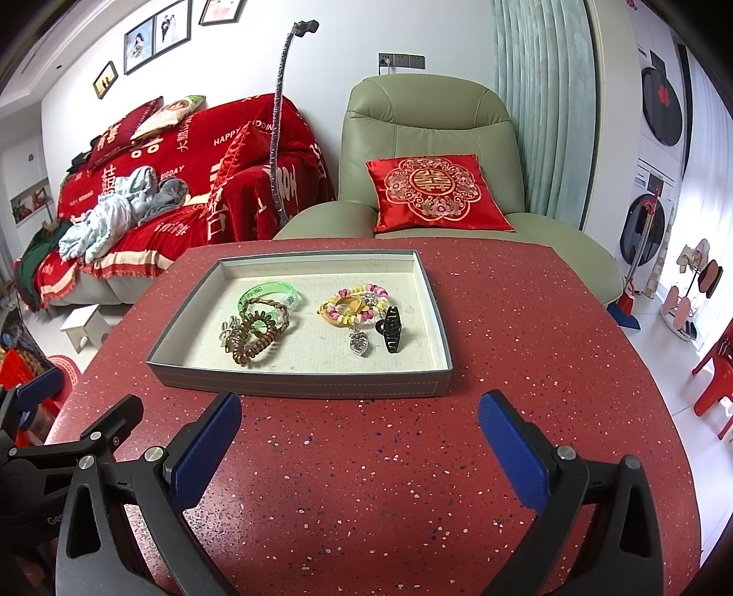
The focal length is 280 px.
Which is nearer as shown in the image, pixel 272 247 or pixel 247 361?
pixel 247 361

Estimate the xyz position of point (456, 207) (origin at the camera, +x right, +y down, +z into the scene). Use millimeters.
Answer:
(285, -307, 750)

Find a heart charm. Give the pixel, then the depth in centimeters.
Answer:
[358, 344], 27.9 centimeters

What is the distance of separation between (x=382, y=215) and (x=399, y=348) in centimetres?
62.7

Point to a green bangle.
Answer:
[270,292]

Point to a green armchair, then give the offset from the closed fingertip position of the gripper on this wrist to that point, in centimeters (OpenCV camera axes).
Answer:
[430, 133], offset (28.8, -75.9, 81.2)

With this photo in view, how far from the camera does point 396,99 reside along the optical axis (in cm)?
90.2

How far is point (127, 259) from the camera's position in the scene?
887 mm

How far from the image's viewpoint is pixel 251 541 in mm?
137

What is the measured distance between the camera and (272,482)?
0.176 m

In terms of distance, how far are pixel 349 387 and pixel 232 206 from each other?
29.60 inches

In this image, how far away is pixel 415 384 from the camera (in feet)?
0.723

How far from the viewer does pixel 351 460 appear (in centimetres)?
19.2

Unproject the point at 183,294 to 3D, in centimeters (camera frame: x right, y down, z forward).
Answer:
(-27.7, -2.9, 38.3)

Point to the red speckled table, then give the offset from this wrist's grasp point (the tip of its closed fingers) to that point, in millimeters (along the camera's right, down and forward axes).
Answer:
(389, 481), offset (21, 85, 48)

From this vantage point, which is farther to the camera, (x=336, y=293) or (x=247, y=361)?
(x=336, y=293)

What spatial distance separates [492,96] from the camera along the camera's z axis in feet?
2.830

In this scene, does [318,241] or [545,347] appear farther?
[318,241]

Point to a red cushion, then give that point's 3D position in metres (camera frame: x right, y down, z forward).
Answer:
[435, 192], at (0.229, -0.359, 0.769)

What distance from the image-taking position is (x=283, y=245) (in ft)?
1.617

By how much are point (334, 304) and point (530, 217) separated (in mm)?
874

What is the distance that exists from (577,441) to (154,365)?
0.405 metres

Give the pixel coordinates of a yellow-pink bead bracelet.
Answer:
(355, 305)
